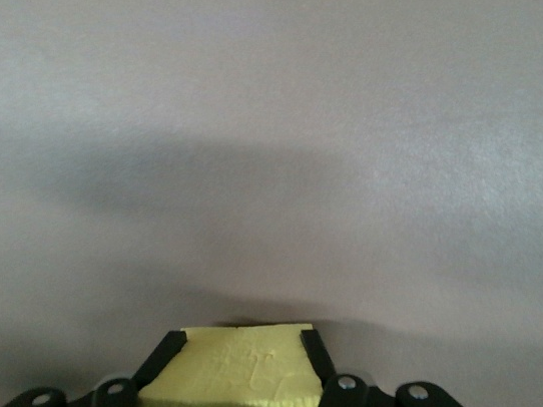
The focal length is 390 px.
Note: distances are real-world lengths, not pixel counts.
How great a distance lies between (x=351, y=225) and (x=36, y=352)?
0.174 meters

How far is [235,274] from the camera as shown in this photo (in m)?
0.184

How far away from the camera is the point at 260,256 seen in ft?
0.599

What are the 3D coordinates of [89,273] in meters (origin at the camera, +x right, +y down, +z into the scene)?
(-0.091, 0.035, 0.193)

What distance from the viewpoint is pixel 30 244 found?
19.6cm

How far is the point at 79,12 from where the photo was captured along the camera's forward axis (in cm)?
18.4

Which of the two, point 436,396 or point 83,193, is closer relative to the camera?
point 436,396

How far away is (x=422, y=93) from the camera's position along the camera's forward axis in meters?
0.170

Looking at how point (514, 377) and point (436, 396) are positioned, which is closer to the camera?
point (436, 396)

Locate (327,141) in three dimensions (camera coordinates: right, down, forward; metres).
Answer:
(0.025, -0.028, 0.176)

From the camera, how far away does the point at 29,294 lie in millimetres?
198

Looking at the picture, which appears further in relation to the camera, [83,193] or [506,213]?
[83,193]

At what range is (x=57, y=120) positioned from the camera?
18.9cm

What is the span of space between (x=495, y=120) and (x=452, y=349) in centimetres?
10.4

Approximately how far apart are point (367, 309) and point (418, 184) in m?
0.061

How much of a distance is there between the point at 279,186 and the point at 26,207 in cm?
12.9

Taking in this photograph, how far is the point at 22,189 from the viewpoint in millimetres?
194
